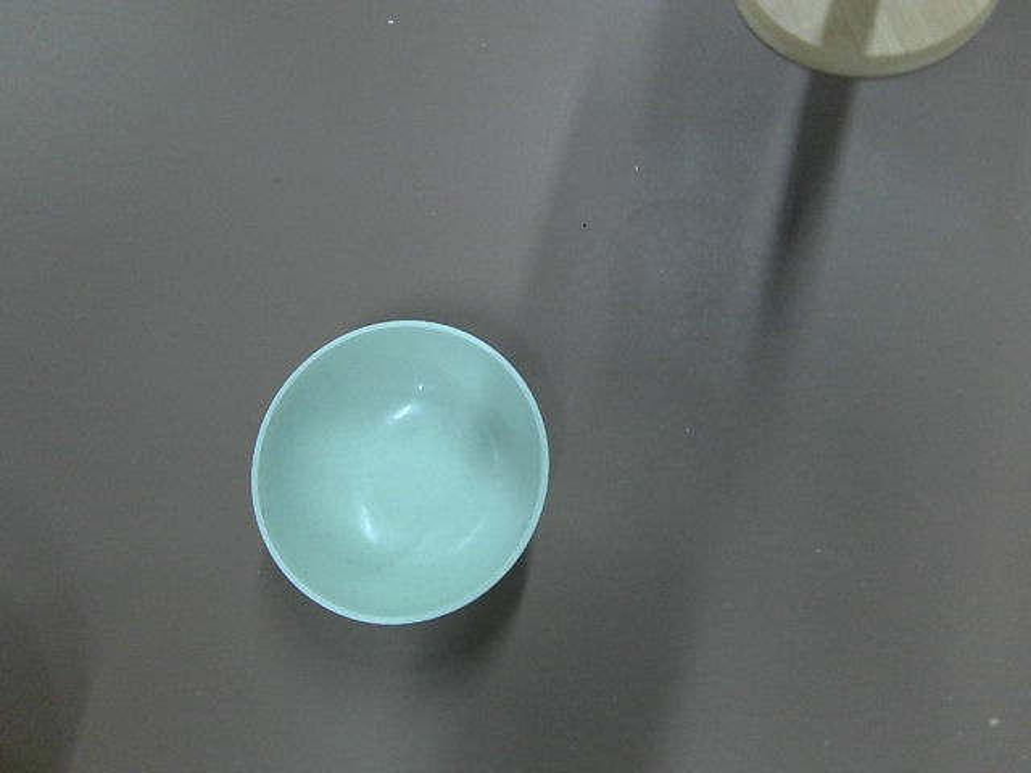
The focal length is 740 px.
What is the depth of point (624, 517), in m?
0.365
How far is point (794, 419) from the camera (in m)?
0.366
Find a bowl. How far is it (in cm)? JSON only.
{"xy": [398, 471], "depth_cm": 37.9}
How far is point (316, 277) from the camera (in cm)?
41.6
